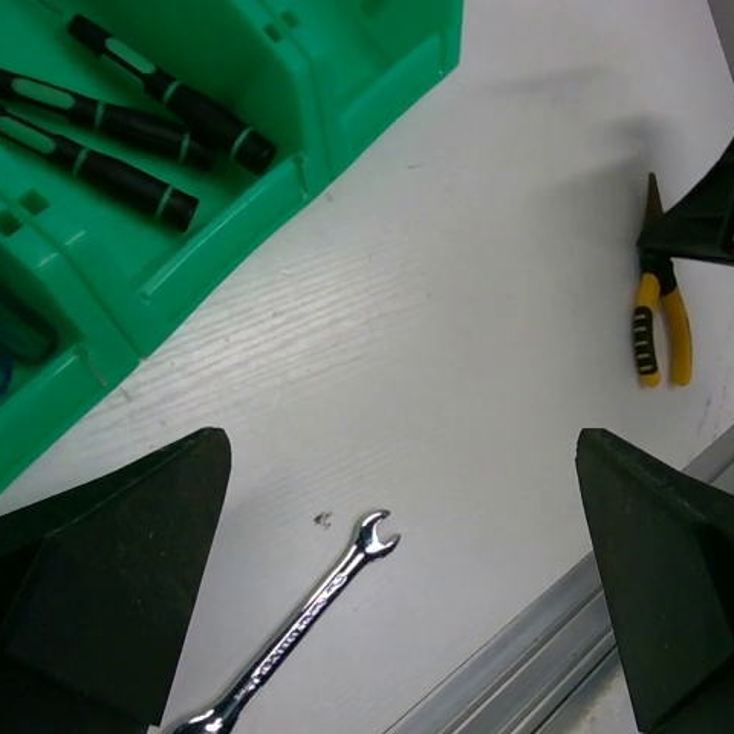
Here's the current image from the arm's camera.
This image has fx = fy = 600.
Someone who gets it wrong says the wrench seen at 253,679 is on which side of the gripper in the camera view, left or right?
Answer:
Right.
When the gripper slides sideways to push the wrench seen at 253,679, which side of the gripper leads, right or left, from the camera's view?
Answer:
Left.
